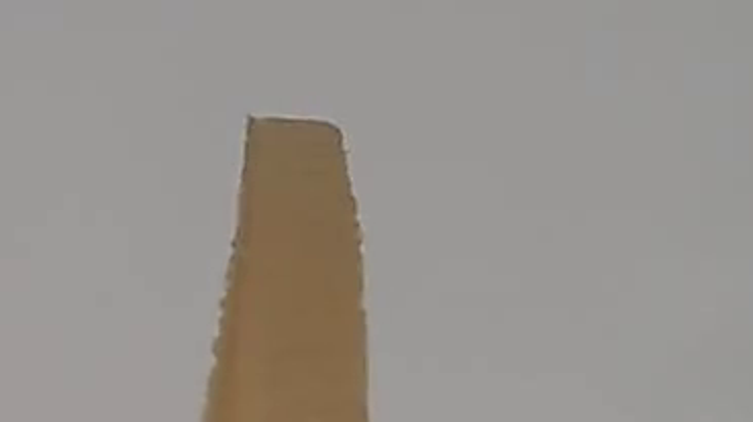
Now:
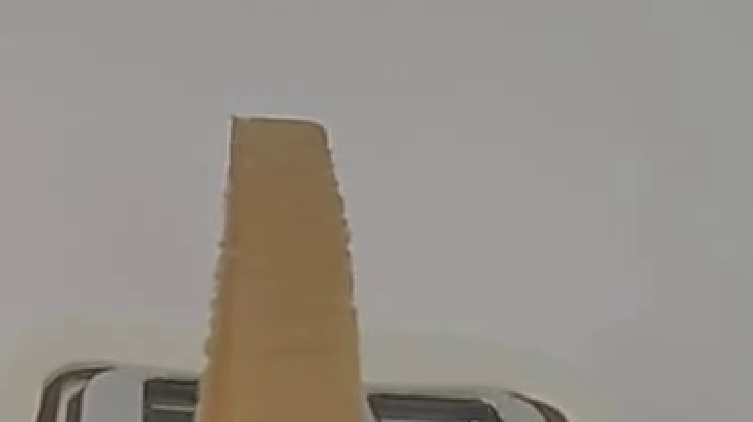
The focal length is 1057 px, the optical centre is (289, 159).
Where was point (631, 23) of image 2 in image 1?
[612, 355]
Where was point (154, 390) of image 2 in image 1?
out of view
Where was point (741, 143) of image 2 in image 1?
out of view
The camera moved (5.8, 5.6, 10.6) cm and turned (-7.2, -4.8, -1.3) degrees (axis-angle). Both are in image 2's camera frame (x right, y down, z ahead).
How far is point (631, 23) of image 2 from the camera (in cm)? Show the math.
Same point in image 1: (612, 355)
Lens distortion: too large to triangulate
Estimated depth ≈ 23.0 cm
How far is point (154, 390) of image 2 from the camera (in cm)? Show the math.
Same point in image 1: out of view, so can't triangulate
Estimated depth ≈ 19.7 cm
